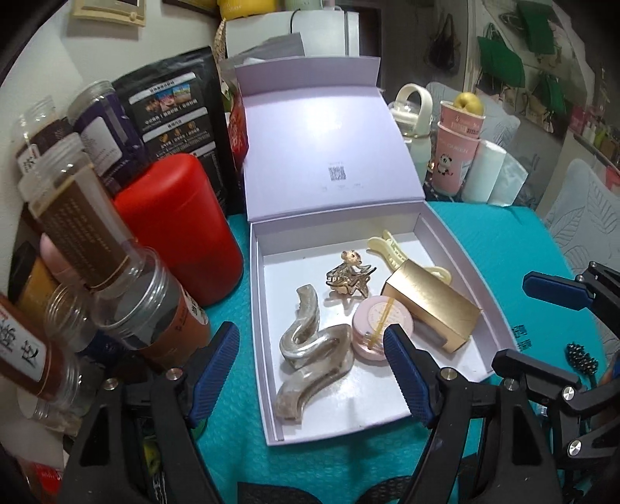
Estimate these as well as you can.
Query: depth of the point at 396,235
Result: Its depth is about 31.0 cm.
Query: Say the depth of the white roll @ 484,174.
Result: Depth: 32.9 cm.
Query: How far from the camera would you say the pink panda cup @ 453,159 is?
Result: I'd estimate 33.4 cm.
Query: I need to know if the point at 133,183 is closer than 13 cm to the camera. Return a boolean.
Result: False
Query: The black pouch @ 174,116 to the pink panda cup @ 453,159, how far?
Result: Straight line: 43.3 cm.
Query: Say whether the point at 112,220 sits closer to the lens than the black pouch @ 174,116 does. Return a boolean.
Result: True
